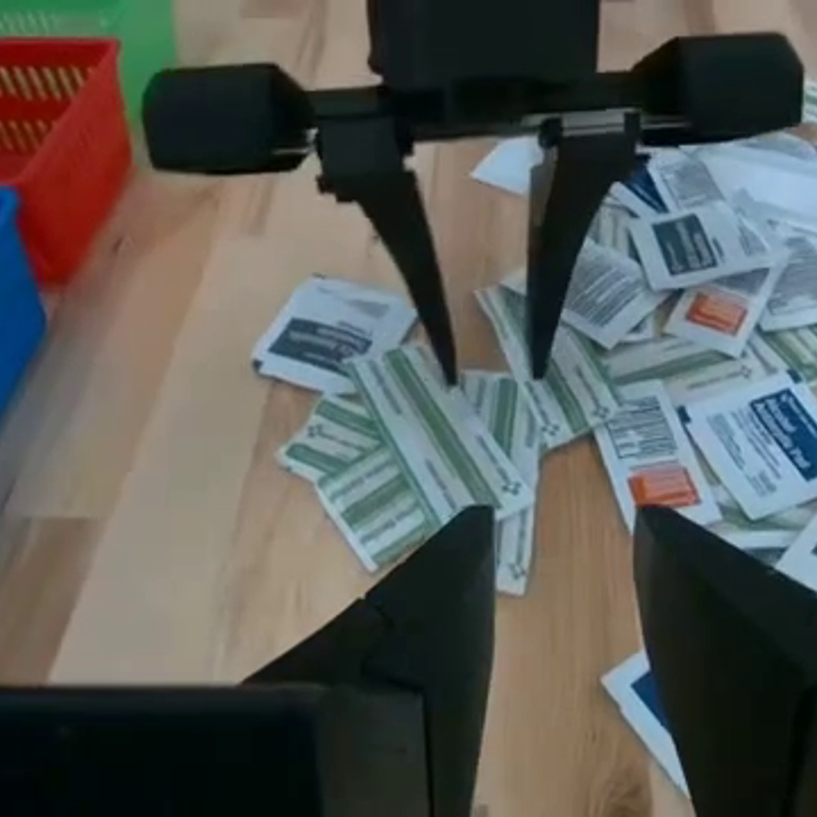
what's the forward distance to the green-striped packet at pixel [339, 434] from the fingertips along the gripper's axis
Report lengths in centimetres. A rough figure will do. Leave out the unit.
15
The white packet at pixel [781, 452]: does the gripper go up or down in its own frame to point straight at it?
down
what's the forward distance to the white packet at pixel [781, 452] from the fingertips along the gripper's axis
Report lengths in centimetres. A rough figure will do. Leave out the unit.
14
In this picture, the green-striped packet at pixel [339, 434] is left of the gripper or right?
left
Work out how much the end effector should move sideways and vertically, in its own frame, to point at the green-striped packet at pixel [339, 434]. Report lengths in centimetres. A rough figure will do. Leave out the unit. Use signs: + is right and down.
(-7, +4)
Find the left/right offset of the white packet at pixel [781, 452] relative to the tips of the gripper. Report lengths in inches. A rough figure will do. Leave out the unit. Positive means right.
+3
